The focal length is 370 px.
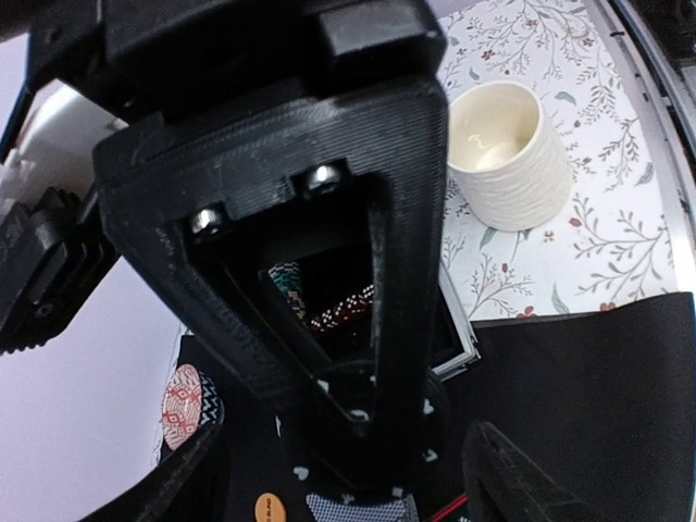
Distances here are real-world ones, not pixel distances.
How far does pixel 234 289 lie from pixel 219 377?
47.1 centimetres

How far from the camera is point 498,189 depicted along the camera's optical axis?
0.804ft

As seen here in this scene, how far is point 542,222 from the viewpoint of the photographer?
0.897 feet

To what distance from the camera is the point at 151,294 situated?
599 mm

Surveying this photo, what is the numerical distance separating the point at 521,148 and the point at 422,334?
281 mm

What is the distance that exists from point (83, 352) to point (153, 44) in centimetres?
63.2

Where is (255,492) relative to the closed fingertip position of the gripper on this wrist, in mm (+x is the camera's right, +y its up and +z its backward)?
(-102, -216, -262)

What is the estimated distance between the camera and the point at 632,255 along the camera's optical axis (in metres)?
0.216

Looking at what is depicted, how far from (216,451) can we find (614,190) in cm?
31.4

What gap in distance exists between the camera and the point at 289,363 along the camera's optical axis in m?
0.069

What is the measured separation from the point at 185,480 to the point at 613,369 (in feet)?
0.814

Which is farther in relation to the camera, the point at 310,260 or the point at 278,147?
the point at 310,260

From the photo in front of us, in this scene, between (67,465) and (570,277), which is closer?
(570,277)

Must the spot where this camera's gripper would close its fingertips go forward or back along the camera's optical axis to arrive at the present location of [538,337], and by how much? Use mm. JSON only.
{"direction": "forward", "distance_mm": 150}

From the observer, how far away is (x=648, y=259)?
0.206m

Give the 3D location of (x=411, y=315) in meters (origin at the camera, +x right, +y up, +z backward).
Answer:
(0.012, -0.011, -0.065)

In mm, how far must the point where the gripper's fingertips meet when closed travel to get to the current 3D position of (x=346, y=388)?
25

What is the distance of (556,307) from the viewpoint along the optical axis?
0.244 metres

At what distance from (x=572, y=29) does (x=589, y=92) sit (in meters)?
0.112

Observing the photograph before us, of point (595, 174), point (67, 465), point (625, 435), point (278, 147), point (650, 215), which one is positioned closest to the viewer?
point (278, 147)

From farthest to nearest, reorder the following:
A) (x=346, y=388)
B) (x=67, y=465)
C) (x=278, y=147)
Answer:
(x=67, y=465) > (x=346, y=388) > (x=278, y=147)

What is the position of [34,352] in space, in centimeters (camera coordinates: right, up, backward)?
(-48.5, -15.0, -42.5)

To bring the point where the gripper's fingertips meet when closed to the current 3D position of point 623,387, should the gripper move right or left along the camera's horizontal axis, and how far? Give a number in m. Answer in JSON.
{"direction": "right", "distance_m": 0.180}

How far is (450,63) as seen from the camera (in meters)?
0.429

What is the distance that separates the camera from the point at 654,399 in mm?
163

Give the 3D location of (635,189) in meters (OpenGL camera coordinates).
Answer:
(0.230, 0.053, -0.229)
